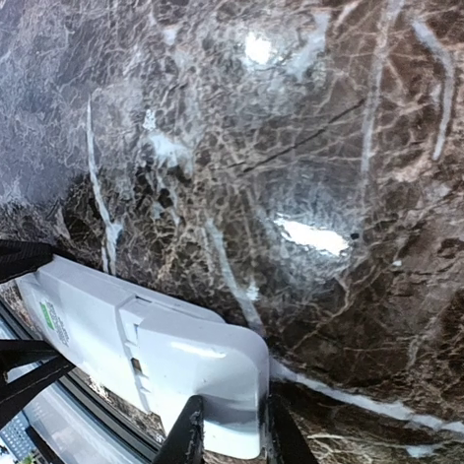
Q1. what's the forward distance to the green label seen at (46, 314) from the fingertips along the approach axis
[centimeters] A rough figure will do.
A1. 5 cm

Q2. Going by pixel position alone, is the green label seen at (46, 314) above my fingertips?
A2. Yes

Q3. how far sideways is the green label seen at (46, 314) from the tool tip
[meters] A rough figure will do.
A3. Left 0.09 m

